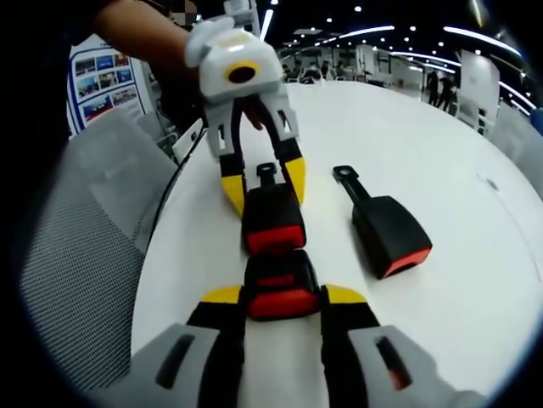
The spot at pixel <384, 141> is at a depth of 29 centimeters.
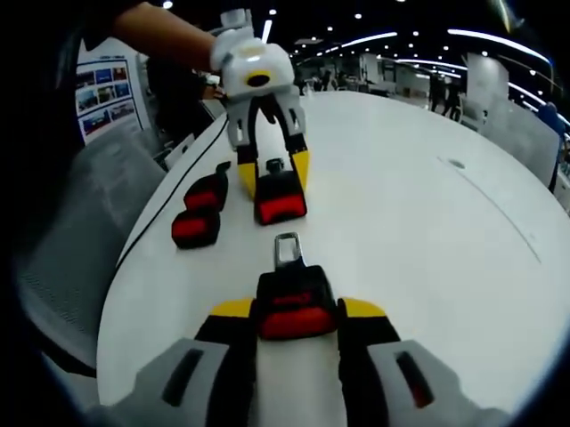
The spot at pixel <205, 147> is at a depth of 48 centimeters.
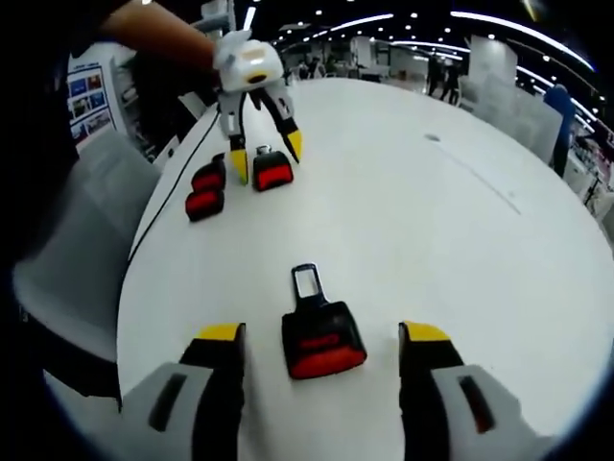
The spot at pixel <164, 345> is at a depth of 13 centimeters.
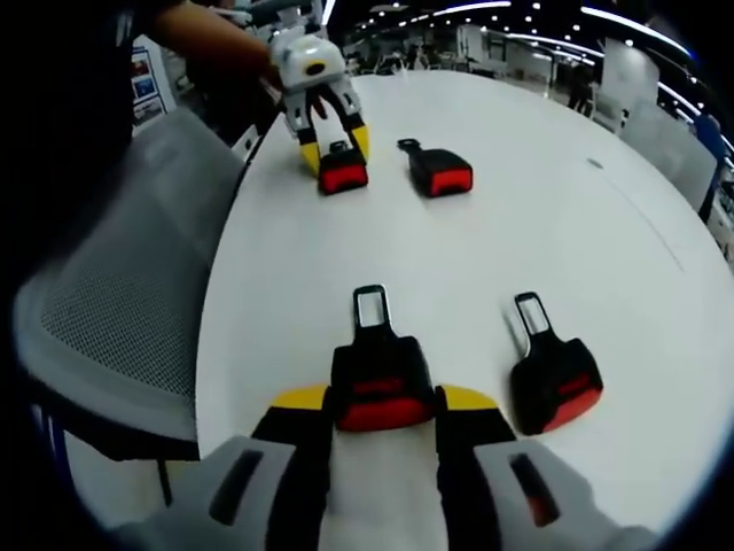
The spot at pixel <265, 211> is at a depth of 25 centimeters.
